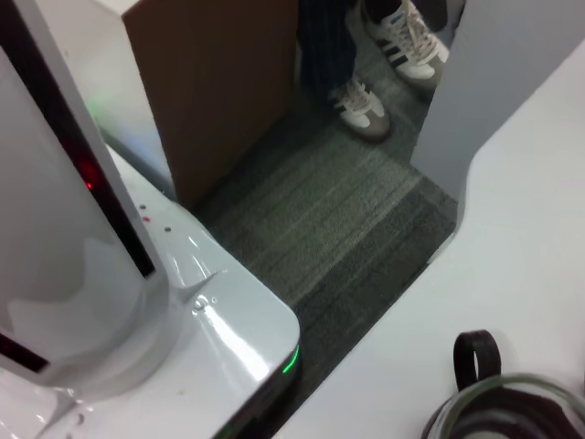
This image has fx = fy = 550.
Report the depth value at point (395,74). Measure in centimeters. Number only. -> 131.1
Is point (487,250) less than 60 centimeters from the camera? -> Yes.
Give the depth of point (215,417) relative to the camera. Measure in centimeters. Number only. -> 74.8
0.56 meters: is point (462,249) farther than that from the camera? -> No.
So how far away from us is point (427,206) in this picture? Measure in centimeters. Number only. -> 118.3
